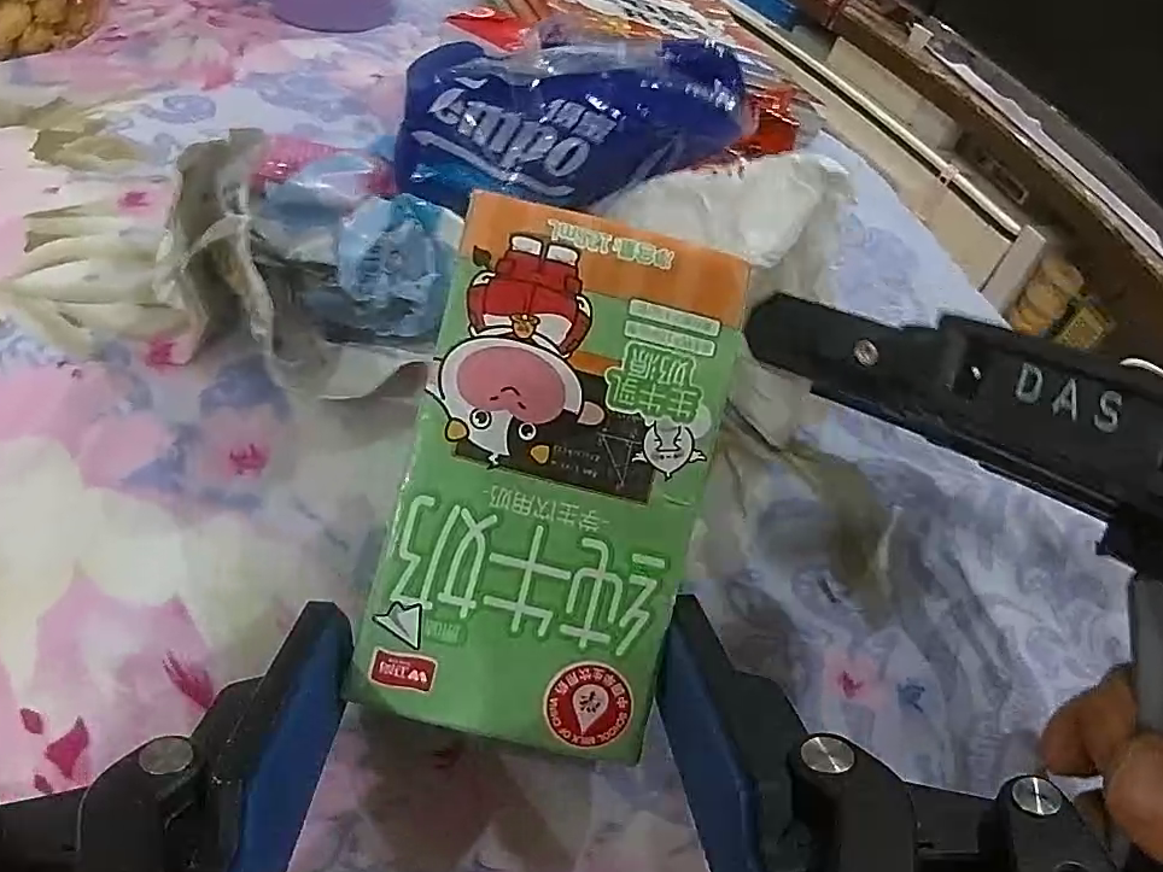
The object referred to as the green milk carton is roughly 0.082 metres long.
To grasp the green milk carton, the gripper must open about 0.044 metres.
